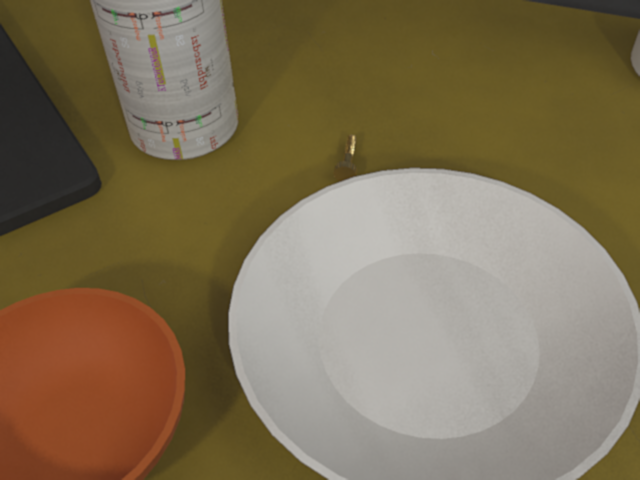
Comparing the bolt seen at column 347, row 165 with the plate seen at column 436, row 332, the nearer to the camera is the plate.
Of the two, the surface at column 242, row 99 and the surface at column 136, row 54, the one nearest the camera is the surface at column 136, row 54.
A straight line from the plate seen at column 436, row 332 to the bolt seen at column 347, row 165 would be 10.4 cm long.
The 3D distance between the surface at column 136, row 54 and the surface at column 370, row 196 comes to 12.8 cm.
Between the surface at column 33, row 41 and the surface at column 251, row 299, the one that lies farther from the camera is the surface at column 33, row 41.
